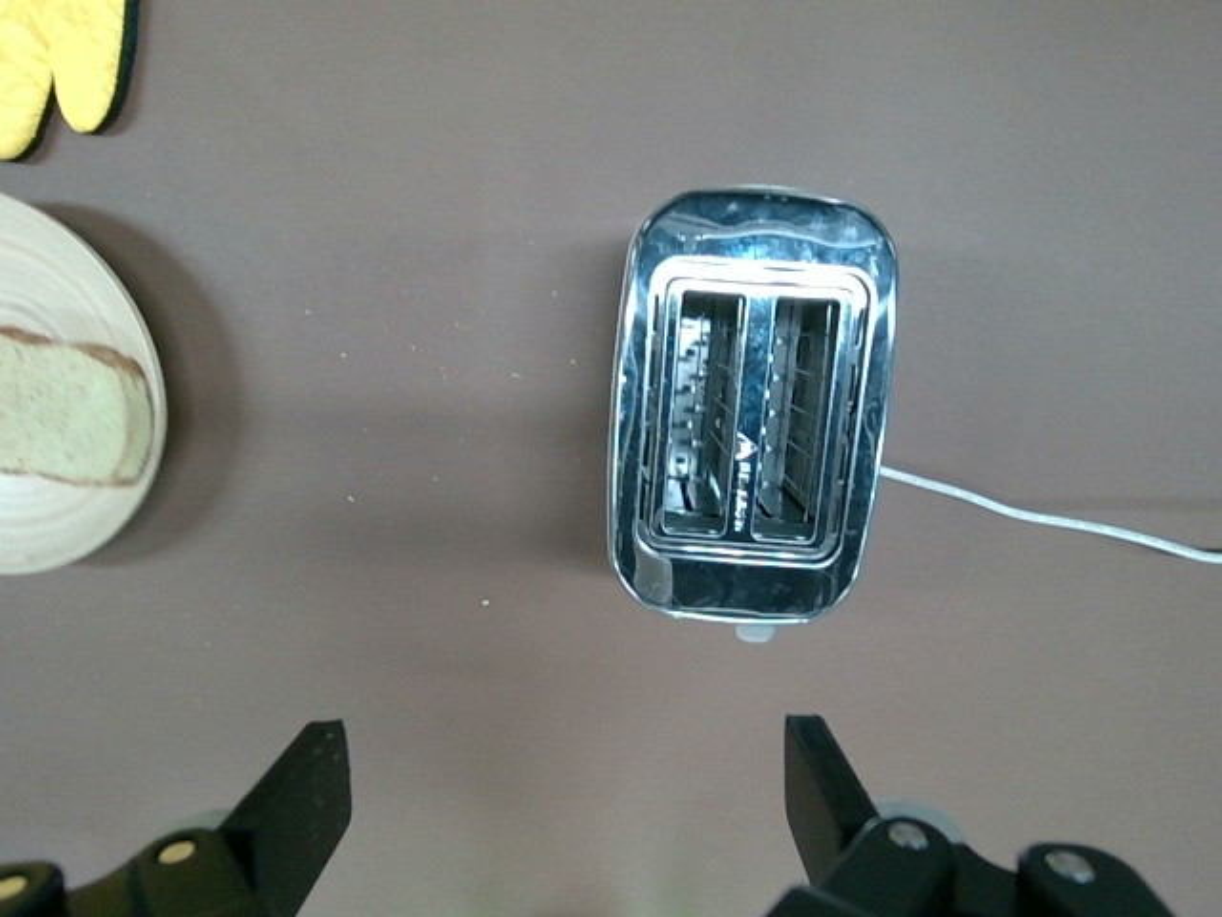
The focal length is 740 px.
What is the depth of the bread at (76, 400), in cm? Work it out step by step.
Physical size ~ 11.7 cm
Endpoints: (76, 344), (76, 484)
Size in the image = 484 - 344 = 140 px
Distance from the camera = focal length * physical size / size in the image = 740 * 11.7 / 140 = 61.8 cm
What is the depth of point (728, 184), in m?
0.57
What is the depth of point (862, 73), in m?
0.55
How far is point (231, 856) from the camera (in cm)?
10.8
